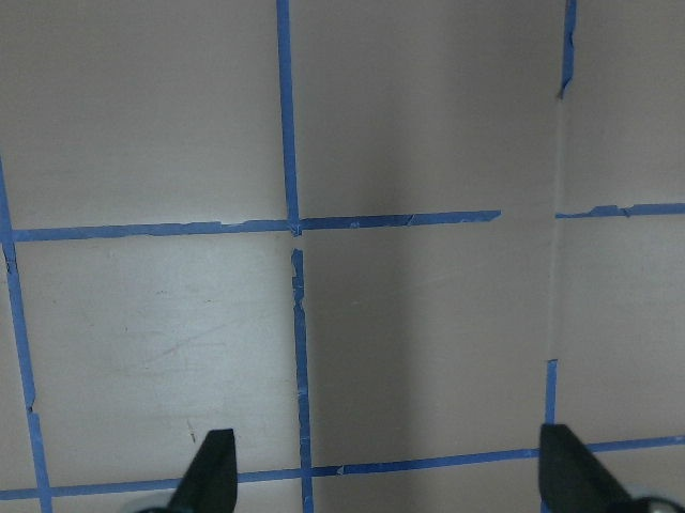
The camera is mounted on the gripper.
Along the viewing direction, how far away is pixel (180, 115)? (in meters)
=> 0.409 m or so.
Give me the direct distance from pixel (162, 200) to pixel (180, 115). (in meters)
=> About 0.072 m, straight-line.
depth of pixel (580, 220)
(in meters)
=> 0.456 m from the camera.
please estimate depth for pixel (477, 19)
(in meters)
=> Pixel (477, 19) sits about 0.416 m away.
